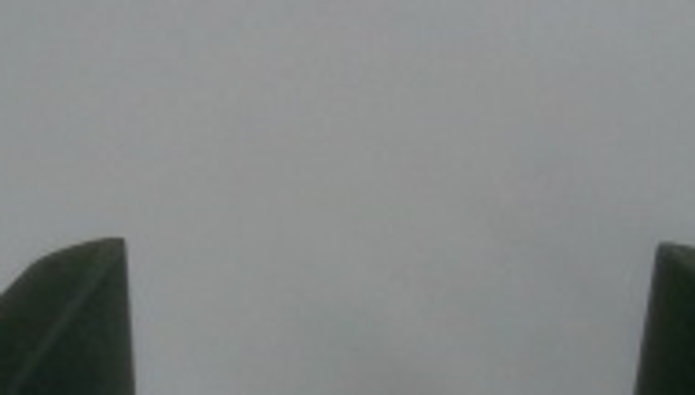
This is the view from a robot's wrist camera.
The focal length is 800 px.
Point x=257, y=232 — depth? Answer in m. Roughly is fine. Approx. 0.24 m.
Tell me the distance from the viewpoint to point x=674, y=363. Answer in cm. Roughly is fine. Approx. 9 cm.
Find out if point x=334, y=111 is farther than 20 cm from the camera Yes.
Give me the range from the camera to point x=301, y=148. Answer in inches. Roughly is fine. Approx. 10 in.
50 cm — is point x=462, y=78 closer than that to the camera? Yes.
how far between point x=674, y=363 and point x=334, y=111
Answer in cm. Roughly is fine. Approx. 18 cm.
